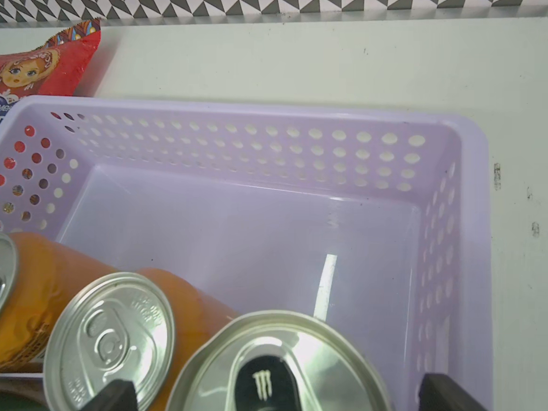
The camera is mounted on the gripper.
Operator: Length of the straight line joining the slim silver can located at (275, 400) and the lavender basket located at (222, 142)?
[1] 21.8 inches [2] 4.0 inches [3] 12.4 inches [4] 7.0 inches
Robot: [4]
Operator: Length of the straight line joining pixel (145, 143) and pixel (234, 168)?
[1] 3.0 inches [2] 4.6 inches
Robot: [1]
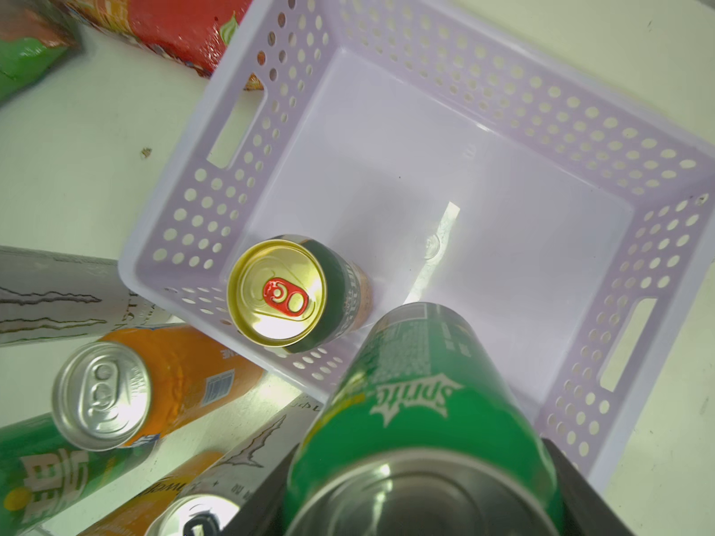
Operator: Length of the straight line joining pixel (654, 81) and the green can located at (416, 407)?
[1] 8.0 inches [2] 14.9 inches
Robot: [2]
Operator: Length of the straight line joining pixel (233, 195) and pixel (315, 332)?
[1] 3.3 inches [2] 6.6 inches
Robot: [2]
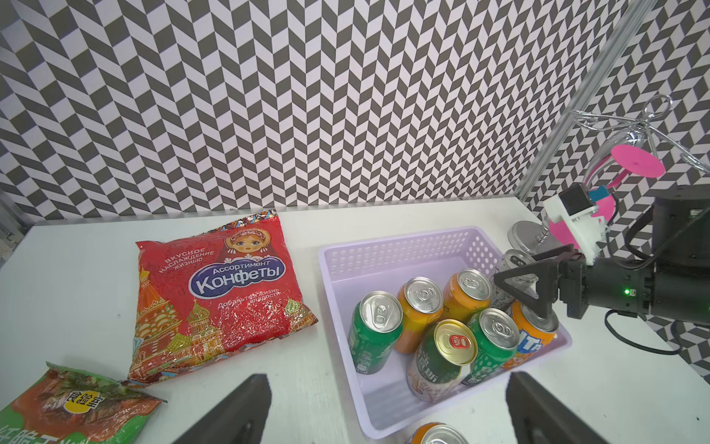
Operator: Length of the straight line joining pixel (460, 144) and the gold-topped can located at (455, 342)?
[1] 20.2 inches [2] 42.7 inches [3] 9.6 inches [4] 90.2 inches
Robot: [1]
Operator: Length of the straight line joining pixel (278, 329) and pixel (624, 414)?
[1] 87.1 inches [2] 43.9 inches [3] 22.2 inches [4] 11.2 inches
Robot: [3]
